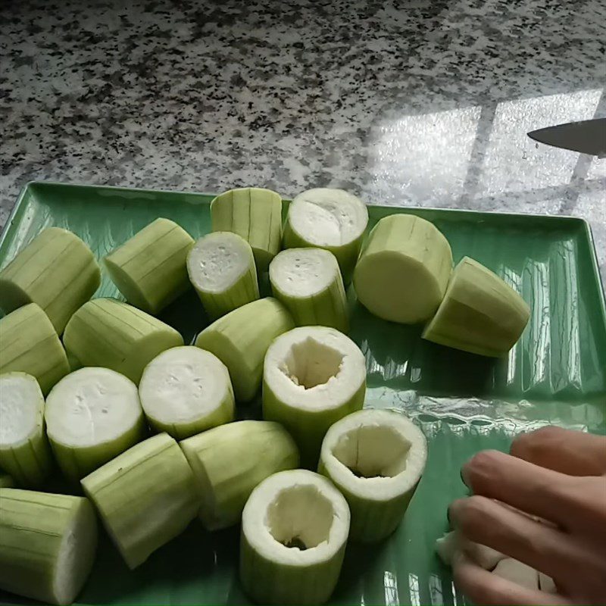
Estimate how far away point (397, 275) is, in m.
0.386
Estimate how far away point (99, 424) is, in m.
0.322
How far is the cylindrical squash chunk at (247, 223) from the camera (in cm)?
40.5
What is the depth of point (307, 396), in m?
0.335
